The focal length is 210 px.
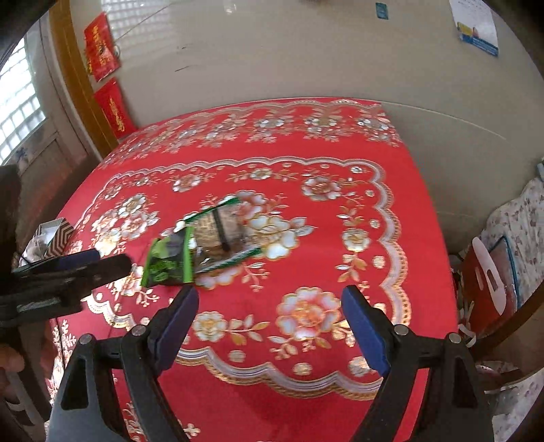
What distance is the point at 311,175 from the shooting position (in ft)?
0.839

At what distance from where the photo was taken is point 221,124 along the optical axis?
423 mm

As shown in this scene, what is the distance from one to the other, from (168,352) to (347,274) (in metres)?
0.147

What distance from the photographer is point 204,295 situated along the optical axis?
0.179 m

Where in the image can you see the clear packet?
[221,235]

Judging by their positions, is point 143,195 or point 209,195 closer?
point 209,195

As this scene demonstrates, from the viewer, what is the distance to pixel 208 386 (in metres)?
0.126

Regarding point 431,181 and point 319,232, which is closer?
point 319,232

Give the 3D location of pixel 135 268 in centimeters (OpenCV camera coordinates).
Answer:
(-16.1, 4.7, 21.1)

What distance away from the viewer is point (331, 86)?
427 mm

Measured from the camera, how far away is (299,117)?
0.377 metres

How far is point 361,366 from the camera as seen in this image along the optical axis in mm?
119

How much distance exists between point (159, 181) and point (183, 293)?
0.949 feet

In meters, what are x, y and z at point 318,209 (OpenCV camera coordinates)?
(0.052, -0.022, 0.219)

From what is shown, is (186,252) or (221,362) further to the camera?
(186,252)

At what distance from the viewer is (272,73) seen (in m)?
0.432

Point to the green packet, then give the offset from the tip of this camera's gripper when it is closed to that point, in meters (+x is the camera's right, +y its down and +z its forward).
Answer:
(168, 262), offset (-0.095, -0.006, 0.047)

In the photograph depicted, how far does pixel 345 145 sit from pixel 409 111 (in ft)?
1.124

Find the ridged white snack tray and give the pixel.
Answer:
(56, 235)

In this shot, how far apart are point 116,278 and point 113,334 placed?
101 mm
